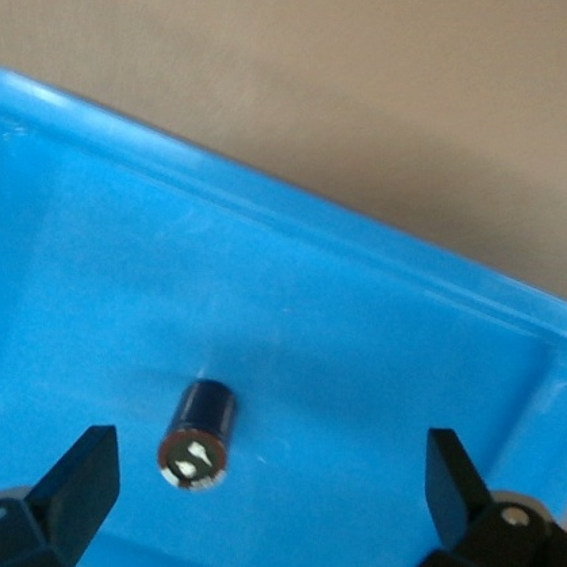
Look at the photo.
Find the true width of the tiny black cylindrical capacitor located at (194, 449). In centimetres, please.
I'd say 2.7 centimetres.
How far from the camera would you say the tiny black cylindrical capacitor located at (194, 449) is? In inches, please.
It's roughly 8.9 inches from the lens.
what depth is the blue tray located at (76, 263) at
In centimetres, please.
25.3 centimetres from the camera.
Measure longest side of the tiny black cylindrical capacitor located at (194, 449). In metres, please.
My estimate is 0.053 metres.
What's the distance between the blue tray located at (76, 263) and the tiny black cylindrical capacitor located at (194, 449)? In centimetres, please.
My estimate is 10.6 centimetres.
